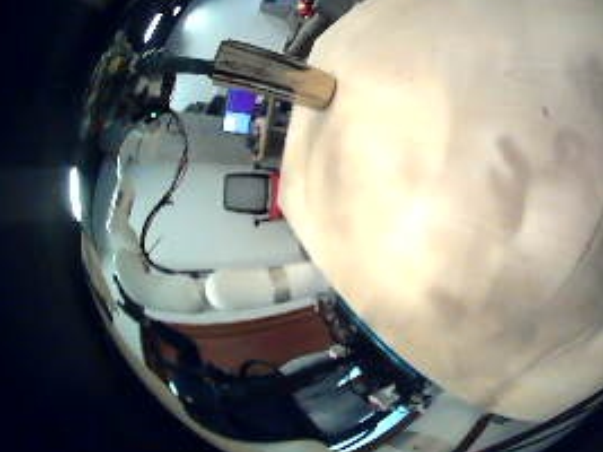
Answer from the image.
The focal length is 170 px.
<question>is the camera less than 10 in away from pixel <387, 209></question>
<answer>yes</answer>
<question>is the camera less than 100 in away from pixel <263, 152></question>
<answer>yes</answer>
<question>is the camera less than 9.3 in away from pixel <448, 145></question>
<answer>yes</answer>
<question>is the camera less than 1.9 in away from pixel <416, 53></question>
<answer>no</answer>
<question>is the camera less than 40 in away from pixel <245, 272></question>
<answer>yes</answer>
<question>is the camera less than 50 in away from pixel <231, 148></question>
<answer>no</answer>
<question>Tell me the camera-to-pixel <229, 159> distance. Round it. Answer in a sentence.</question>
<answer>The camera sees pixel <229, 159> at a depth of 100 in.</answer>
